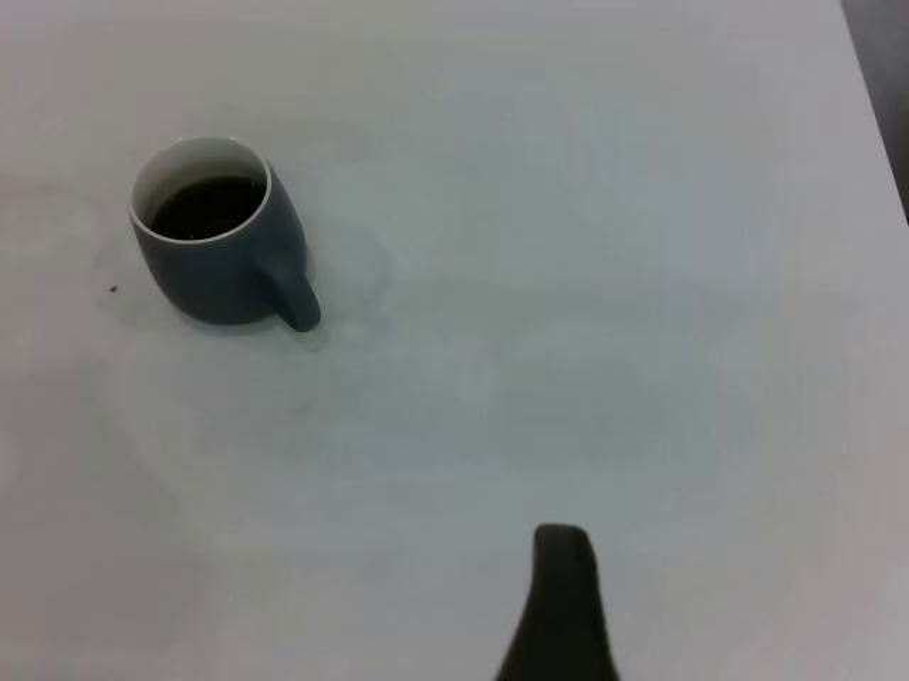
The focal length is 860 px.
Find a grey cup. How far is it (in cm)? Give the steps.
Position in the image: (213, 263)
Edges: (189, 140), (249, 322)
Size in the image = √((249 - 189)² + (322 - 140)²) = 192 px
Actual size ≈ 11.5 cm
Depth = focal length × actual size / size in the image = 860 × 11.5 / 192 = 51.5 cm
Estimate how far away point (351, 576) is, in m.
0.47
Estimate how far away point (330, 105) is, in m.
0.64
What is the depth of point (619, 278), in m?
0.57
